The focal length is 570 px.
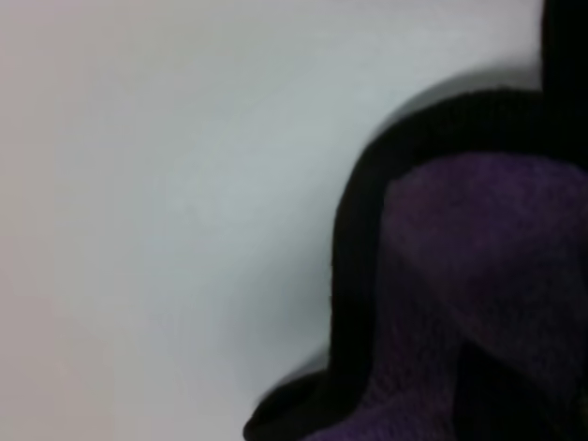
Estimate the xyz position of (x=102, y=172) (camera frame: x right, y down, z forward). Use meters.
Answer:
(-0.043, -0.011, 0.130)

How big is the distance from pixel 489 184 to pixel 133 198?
3.04 inches

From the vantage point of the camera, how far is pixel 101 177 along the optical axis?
0.427 ft

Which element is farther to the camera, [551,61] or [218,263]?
[218,263]

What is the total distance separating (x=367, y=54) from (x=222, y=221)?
4.8 cm

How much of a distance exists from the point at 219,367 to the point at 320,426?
0.031m

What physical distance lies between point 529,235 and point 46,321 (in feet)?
0.388

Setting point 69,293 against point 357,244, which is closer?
point 357,244

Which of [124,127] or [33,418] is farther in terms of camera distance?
[33,418]

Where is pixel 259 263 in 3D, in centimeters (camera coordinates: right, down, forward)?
(-0.8, 1.0, 13.1)

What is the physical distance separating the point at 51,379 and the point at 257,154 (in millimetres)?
90

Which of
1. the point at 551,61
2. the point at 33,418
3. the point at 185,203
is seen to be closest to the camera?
the point at 551,61

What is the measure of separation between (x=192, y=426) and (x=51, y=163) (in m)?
0.077

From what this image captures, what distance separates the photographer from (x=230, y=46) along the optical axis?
0.114 m

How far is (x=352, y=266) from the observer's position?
0.121 meters

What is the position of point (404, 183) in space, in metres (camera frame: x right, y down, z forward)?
(0.023, -0.007, 0.117)

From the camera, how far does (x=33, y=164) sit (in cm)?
13.2

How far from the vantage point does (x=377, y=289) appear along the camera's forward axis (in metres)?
0.120

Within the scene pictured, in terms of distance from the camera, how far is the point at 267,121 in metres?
0.116

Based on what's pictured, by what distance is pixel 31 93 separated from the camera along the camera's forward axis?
12.5 centimetres

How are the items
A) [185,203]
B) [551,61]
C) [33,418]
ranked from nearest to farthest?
[551,61], [185,203], [33,418]

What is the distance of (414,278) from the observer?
0.118 m

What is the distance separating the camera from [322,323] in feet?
0.438
